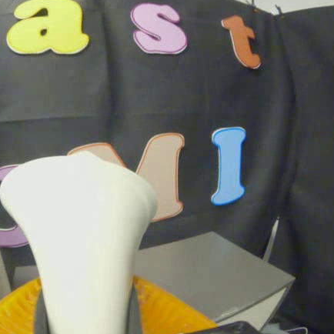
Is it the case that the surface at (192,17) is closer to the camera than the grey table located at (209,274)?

no

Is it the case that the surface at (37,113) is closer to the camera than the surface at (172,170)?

yes

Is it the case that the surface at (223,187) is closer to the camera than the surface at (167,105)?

no

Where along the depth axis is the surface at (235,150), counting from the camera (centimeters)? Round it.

74 cm

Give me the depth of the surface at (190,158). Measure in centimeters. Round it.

67 cm

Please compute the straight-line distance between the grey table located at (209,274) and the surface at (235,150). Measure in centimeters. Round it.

44 cm

